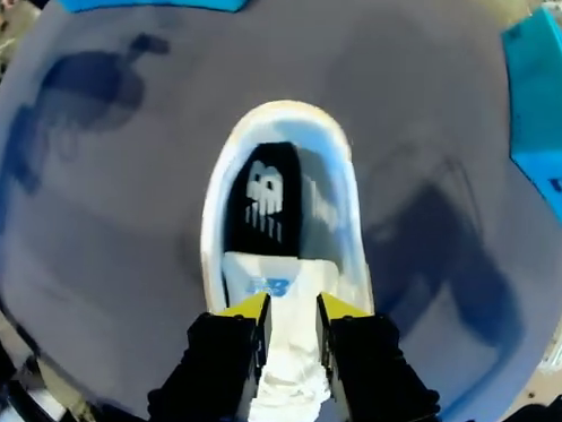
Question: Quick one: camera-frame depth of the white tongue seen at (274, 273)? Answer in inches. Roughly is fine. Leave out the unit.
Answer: 5

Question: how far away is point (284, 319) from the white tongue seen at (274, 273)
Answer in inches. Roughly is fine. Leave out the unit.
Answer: 1

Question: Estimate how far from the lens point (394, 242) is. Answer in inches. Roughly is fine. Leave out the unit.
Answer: 8

